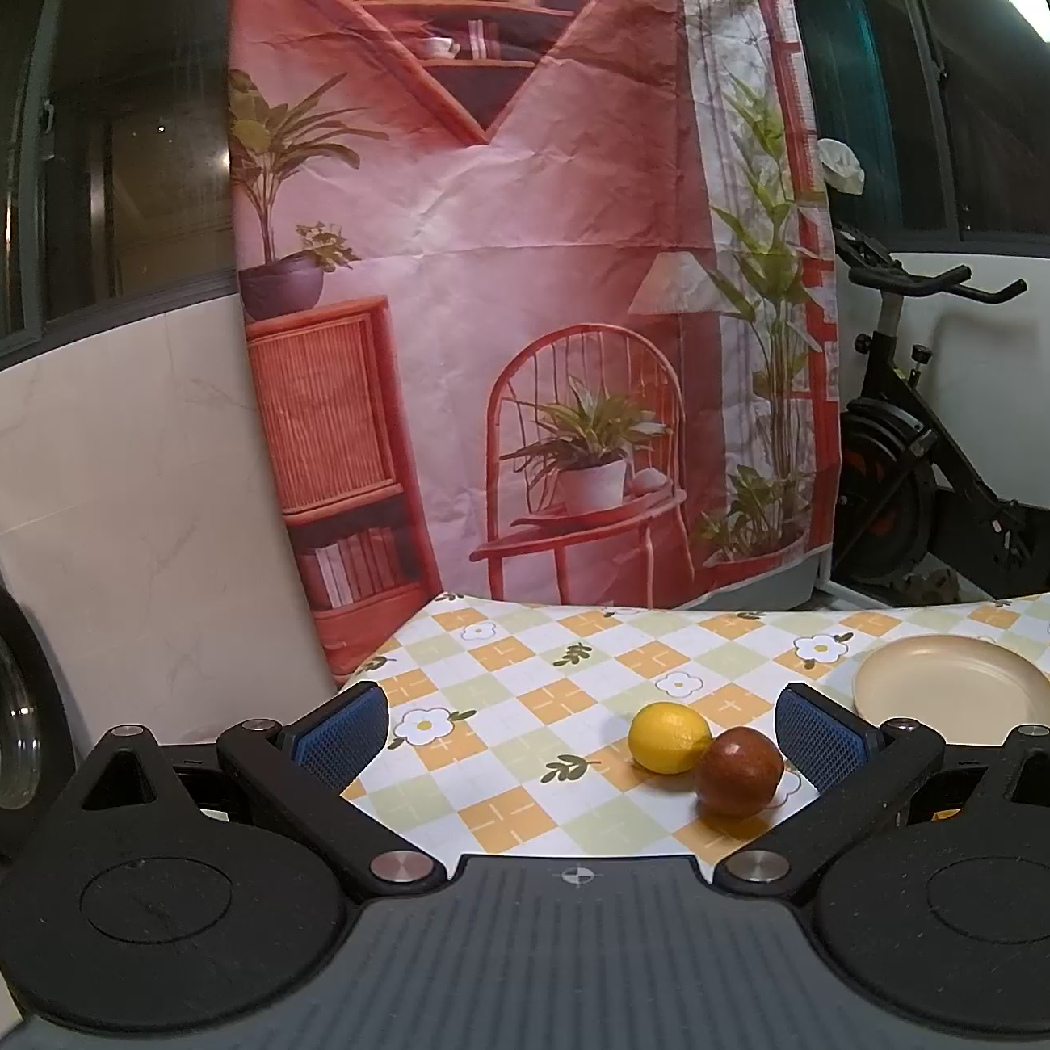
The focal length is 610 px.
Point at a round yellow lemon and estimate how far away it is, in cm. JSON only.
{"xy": [669, 738], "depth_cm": 42.2}
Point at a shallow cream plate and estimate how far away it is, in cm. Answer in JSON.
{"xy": [965, 686], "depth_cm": 46.6}
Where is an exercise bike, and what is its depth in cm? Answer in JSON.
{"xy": [894, 519], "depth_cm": 143.1}
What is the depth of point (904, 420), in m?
1.32
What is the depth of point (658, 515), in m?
1.19
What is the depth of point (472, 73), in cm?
75.5
